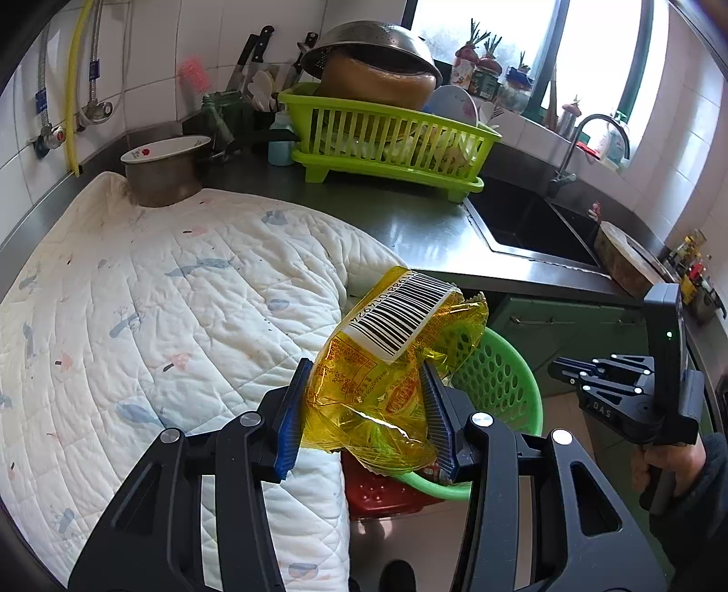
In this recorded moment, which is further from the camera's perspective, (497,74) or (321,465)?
(497,74)

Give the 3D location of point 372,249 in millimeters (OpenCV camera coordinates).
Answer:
(9, -62, 384)

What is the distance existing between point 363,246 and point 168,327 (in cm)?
27.1

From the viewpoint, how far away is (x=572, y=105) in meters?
0.637

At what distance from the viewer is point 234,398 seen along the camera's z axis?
216 mm

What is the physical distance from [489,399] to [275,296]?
15.40 inches

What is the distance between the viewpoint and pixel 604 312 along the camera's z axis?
536mm

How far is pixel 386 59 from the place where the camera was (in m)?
0.348

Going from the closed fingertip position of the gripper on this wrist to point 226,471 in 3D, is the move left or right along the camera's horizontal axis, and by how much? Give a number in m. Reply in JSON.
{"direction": "left", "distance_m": 0.032}

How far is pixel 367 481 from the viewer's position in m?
0.448

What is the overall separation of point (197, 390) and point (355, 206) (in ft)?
1.261

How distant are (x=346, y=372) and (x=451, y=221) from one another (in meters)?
0.469

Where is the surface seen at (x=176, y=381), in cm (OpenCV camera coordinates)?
(-17.8, 8.1, 21.0)

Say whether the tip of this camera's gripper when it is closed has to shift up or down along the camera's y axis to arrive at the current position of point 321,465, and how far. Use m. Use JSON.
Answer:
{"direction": "down", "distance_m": 0.104}

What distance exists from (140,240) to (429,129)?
20.44 inches

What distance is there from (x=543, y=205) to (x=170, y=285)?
1.000 meters

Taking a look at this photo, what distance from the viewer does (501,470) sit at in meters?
0.051

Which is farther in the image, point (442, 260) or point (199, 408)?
point (442, 260)

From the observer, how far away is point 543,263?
484 millimetres

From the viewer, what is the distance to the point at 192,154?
0.359 metres

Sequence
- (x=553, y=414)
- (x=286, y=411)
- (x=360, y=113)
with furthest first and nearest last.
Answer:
(x=553, y=414) → (x=360, y=113) → (x=286, y=411)

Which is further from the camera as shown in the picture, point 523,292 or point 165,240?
point 523,292

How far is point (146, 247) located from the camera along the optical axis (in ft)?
1.029

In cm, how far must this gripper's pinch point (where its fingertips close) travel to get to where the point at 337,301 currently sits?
20.3

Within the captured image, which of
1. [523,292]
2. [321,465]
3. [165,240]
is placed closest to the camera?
[321,465]

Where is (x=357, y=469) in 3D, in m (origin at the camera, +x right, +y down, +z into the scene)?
(-0.017, 0.331, 0.459)

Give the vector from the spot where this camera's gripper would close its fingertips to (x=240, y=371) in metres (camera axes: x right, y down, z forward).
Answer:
(-0.116, 0.036, 0.103)
